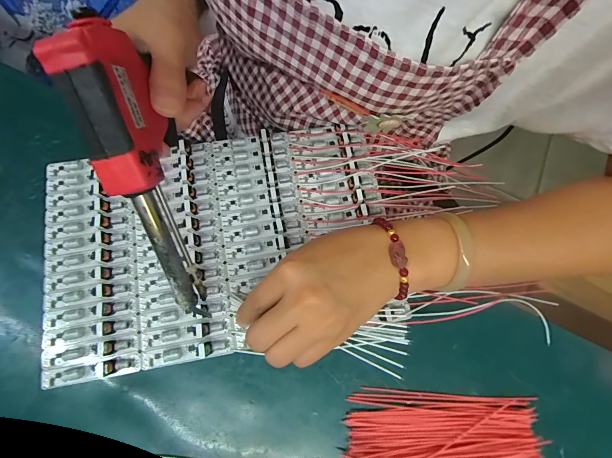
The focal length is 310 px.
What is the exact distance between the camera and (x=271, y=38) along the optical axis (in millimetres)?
210

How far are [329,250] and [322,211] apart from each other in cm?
8.3

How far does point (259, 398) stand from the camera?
0.816 feet

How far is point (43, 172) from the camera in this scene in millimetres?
286

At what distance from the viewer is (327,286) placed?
195 millimetres

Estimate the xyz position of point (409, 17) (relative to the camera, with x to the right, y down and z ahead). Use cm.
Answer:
(5.8, -11.8, 17.3)

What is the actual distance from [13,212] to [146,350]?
173 mm

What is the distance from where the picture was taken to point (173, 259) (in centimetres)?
20.2

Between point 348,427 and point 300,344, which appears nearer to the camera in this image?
point 300,344

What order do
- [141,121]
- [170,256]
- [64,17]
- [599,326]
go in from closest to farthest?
[141,121] → [170,256] → [599,326] → [64,17]

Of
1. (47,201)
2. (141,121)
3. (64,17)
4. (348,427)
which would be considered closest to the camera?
(141,121)

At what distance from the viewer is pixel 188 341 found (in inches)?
10.09

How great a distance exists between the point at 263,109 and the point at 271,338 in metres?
0.23

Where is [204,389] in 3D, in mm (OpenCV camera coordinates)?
(-81, 128, 250)

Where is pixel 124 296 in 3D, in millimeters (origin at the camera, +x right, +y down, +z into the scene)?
(-152, 57, 261)

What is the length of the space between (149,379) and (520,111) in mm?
377

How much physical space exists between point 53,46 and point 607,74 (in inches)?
12.39

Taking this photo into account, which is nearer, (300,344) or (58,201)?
(300,344)

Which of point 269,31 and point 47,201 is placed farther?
point 47,201

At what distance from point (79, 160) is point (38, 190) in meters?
0.04

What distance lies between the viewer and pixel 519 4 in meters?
0.16

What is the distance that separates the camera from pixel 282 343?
202 mm

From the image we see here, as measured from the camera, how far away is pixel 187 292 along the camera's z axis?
212mm
